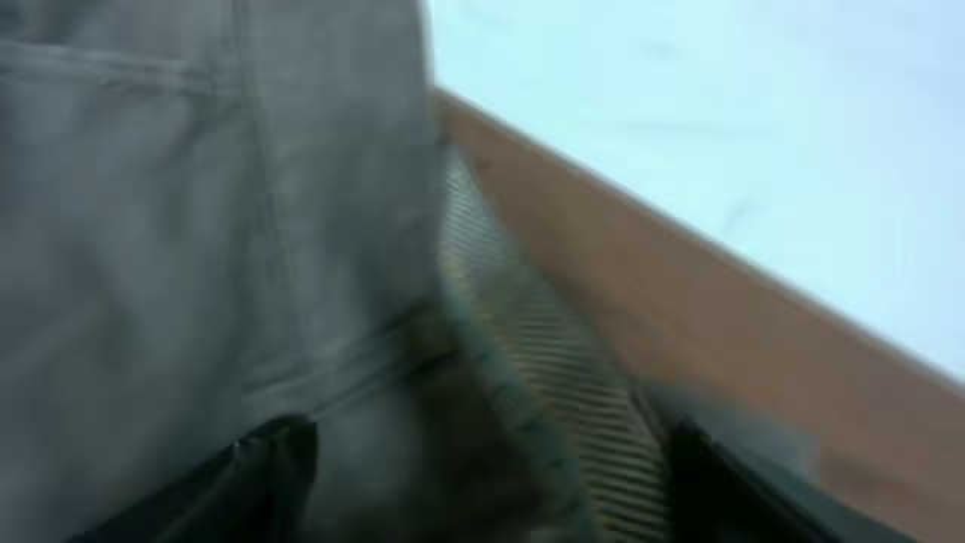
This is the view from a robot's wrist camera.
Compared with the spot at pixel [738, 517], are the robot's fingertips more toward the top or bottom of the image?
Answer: top
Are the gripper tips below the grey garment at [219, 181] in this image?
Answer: yes
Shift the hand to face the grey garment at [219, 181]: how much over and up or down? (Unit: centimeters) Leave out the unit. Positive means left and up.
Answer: 5.1, 4.6
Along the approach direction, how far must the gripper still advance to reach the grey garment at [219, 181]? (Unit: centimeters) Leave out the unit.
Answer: 2.2
